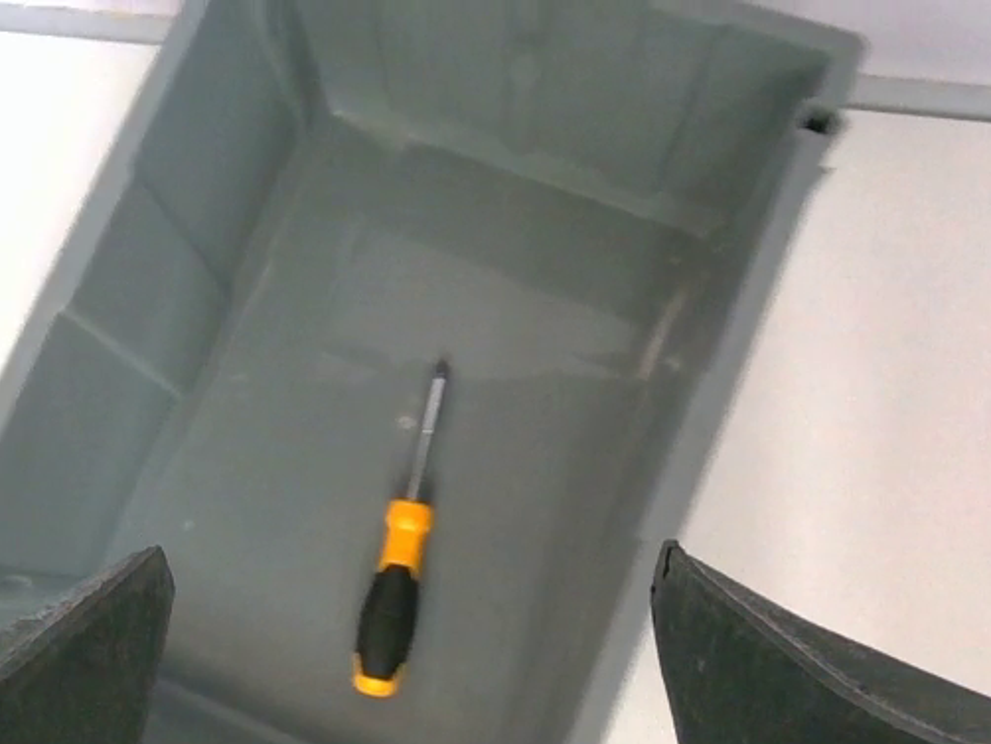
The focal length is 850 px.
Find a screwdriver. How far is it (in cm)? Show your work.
Pixel: (389, 600)
Endpoints: (373, 695), (439, 362)
Apparent span = sqrt((439 - 373)^2 + (695 - 362)^2) = 339 px
Physical span: about 19.6 cm
Depth = focal length * physical span / apparent span = 850 * 19.6 / 339 = 49.1 cm
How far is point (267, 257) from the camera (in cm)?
53.0
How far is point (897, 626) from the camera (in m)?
0.472
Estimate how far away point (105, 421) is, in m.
0.442
